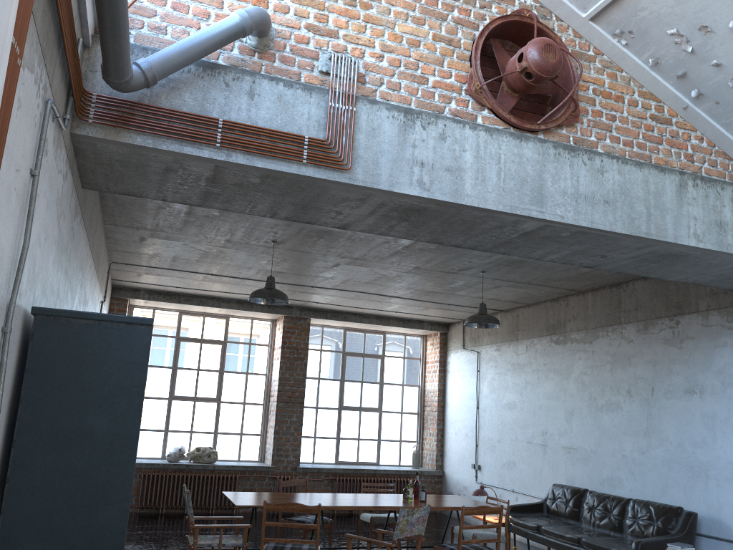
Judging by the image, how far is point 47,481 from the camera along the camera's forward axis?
297 centimetres

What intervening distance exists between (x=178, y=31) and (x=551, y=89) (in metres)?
3.09

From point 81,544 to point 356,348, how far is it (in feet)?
35.8

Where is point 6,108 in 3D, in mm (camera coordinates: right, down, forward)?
(-1160, -536, 2043)

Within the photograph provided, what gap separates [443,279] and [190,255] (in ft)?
12.0

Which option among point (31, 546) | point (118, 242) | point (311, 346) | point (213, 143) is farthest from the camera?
point (311, 346)

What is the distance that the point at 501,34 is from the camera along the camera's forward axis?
17.8 feet

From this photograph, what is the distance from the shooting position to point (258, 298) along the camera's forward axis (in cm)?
786

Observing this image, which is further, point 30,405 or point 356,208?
point 356,208

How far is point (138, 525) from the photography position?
9878mm

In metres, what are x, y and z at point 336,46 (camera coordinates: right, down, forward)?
(-0.22, -1.68, 4.66)

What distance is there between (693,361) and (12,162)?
24.7 ft

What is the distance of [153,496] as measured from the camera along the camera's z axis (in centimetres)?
1099

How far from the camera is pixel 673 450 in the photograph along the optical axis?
304 inches

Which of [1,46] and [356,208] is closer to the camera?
[1,46]

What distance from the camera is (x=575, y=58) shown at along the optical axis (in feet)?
16.8

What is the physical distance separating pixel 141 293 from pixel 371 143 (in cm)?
838

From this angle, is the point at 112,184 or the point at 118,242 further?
the point at 118,242

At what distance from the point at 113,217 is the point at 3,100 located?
18.0 ft

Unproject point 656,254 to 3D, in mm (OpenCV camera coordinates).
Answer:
(2605, -184, 5712)

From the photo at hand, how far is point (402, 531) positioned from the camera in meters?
6.26

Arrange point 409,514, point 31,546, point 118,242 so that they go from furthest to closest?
point 118,242
point 409,514
point 31,546

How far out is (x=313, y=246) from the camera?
314 inches
